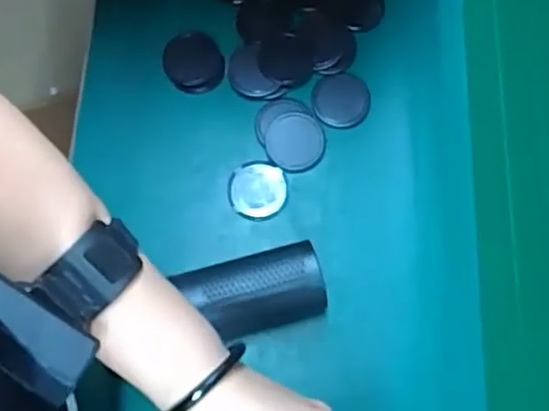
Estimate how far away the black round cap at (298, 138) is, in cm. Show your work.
Edges: (264, 142), (325, 142)
Actual size: about 5.4 cm
Size in pixels = 325 - 264 = 61 px
Focal length: about 650 px
Depth = focal length * actual size / size in pixels = 650 * 5.4 / 61 = 57.5 cm
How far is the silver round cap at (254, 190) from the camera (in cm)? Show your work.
Edges: (227, 190), (287, 190)
Actual size: about 5.1 cm
Size in pixels = 287 - 227 = 60 px
Depth = focal length * actual size / size in pixels = 650 * 5.1 / 60 = 55.2 cm
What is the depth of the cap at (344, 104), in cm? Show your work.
Edges: (311, 100), (370, 100)
Actual size: about 5.3 cm
Size in pixels = 370 - 311 = 59 px
Depth = focal length * actual size / size in pixels = 650 * 5.3 / 59 = 58.4 cm
